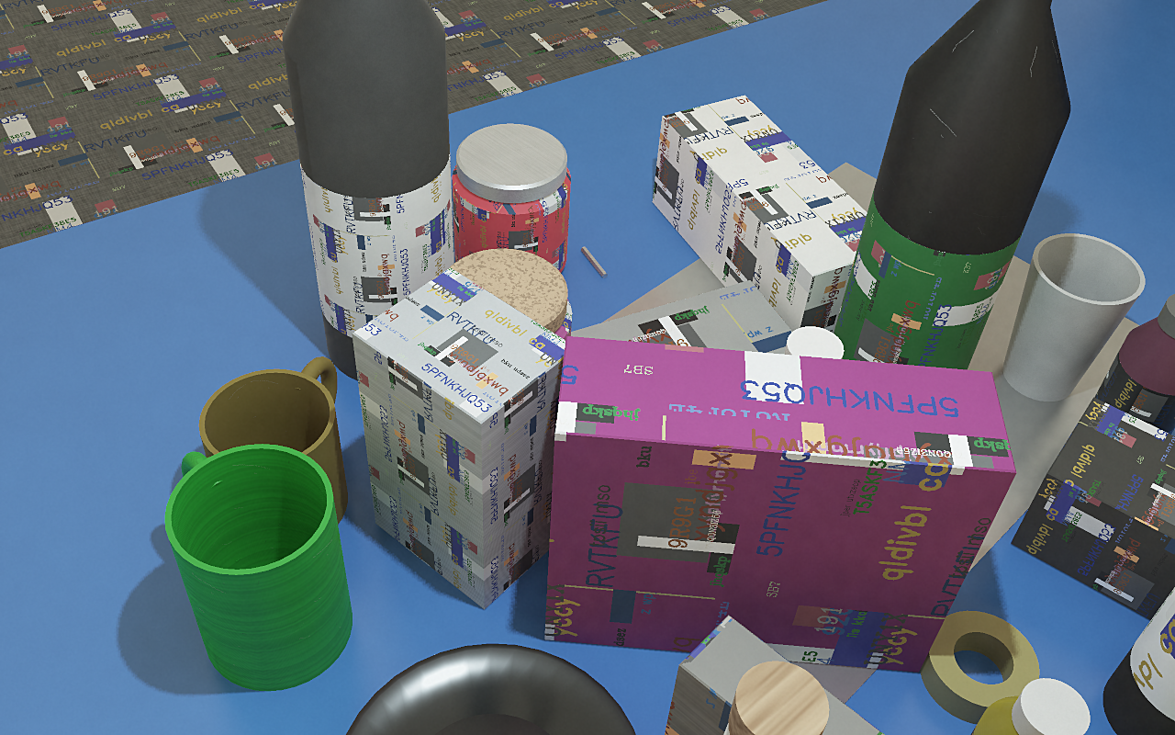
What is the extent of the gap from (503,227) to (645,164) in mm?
210

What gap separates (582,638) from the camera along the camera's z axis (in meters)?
0.648

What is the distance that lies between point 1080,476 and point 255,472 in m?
0.454

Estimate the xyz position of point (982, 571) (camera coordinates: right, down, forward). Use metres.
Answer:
(0.235, 0.121, 0.701)

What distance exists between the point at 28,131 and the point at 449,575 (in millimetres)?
1633

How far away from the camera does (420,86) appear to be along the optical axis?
634mm

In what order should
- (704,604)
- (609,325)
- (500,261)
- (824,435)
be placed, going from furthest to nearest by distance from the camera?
1. (609,325)
2. (500,261)
3. (704,604)
4. (824,435)

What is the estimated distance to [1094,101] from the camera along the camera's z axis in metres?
1.072

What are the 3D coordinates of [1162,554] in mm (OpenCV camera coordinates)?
(316, 103, 649)

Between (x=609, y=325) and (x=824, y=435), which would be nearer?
(x=824, y=435)

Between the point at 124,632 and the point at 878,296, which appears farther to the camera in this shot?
the point at 878,296

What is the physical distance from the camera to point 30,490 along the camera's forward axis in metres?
0.705

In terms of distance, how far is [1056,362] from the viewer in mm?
770

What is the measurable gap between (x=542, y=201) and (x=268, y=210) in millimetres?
237

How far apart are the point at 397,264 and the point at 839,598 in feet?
1.048

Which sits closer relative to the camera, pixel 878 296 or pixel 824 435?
pixel 824 435

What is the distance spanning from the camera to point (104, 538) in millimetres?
684

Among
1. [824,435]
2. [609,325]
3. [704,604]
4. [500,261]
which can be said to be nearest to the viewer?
[824,435]

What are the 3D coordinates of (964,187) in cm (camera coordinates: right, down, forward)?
(20.1, -9.6, 63.0)

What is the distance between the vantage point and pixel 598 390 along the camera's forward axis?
1.793ft

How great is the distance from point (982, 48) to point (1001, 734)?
0.334 metres

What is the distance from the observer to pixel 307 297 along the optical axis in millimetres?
836

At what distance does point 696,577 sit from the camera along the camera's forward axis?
59.9 centimetres
